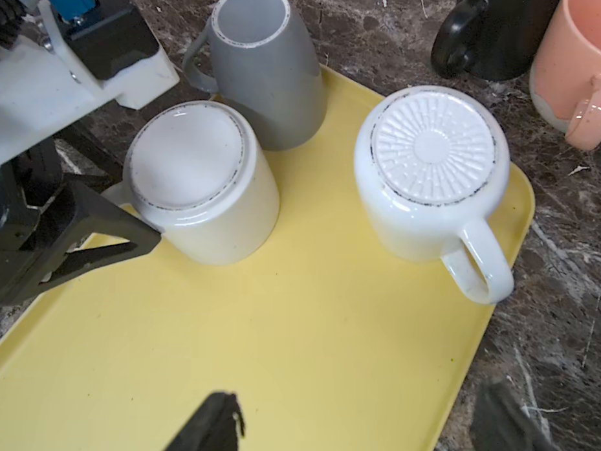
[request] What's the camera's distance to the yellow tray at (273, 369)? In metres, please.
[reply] It's 0.305 m away.
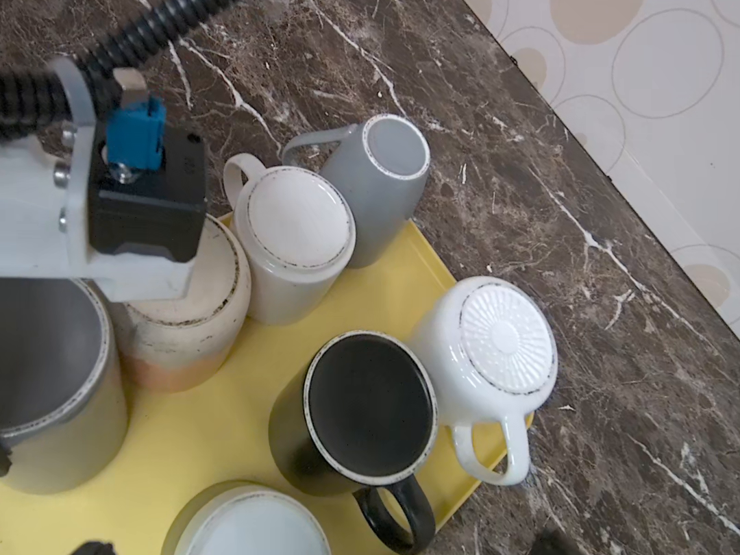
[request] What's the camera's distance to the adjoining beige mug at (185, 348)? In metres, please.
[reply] It's 0.232 m away.
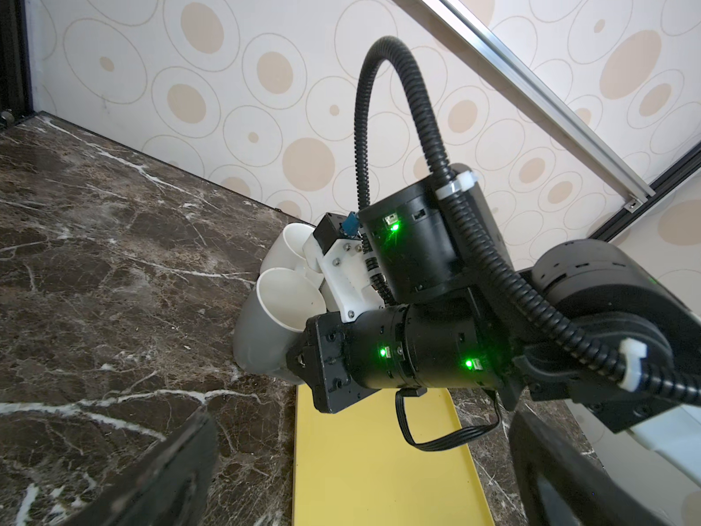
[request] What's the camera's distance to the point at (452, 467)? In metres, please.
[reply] It's 0.403 m away.
